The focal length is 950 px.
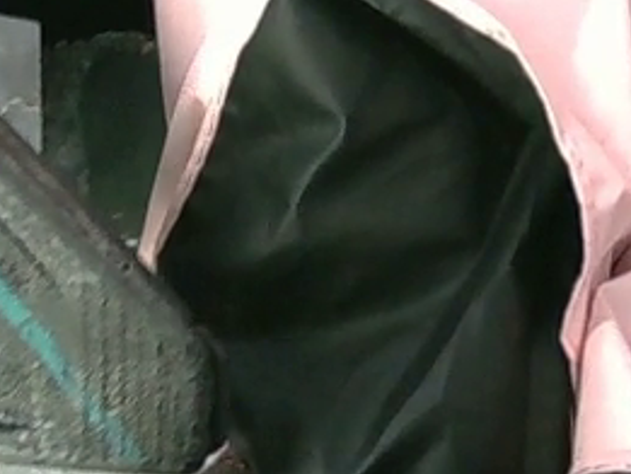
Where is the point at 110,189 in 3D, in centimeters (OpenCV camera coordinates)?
(-4.1, -0.9, 20.1)

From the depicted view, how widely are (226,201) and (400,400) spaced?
0.096 ft

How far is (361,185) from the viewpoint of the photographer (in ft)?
0.323

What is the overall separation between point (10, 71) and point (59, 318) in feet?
0.564

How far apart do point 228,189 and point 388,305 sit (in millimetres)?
22

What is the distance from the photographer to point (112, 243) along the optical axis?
0.090 meters

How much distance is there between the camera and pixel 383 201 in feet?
0.321

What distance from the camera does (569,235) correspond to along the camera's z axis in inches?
3.81

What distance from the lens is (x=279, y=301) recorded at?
0.103 metres

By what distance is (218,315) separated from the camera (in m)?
0.107

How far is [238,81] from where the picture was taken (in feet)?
0.345

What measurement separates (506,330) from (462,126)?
21 mm

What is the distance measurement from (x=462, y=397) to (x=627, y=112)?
0.119ft

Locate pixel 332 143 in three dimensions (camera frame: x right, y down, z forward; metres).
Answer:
(0.002, -0.009, 0.098)

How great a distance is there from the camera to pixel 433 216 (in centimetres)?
9.7

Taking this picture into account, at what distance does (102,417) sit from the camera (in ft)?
0.288

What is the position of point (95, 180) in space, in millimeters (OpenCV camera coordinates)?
(-44, -11, 203)

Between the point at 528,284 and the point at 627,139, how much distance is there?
2.1 centimetres
